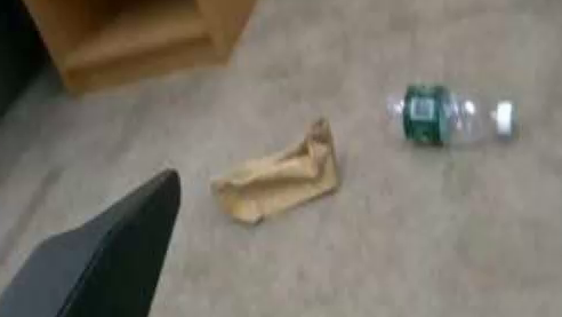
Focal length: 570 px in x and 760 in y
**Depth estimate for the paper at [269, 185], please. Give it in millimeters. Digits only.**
795

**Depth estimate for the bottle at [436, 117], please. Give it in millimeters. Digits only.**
762

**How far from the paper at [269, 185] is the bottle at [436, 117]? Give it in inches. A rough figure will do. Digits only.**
10

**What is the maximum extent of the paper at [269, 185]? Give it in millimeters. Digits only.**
166

